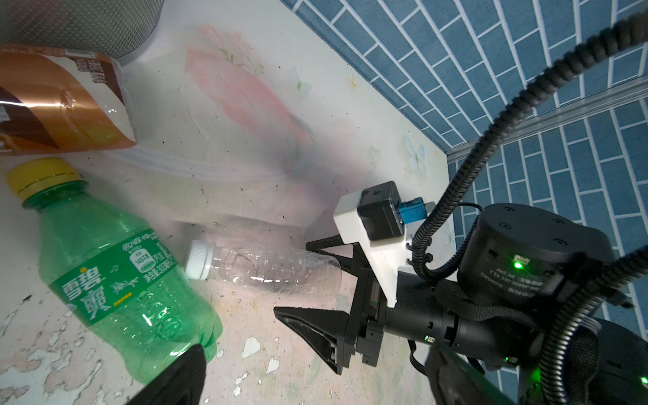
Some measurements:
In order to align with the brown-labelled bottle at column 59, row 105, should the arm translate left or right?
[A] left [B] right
[A]
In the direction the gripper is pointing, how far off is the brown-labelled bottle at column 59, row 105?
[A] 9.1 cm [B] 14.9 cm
[A]
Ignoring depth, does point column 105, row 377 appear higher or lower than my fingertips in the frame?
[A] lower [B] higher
[A]
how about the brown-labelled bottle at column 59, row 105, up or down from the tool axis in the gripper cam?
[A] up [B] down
[A]
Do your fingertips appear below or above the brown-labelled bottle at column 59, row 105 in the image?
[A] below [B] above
[A]
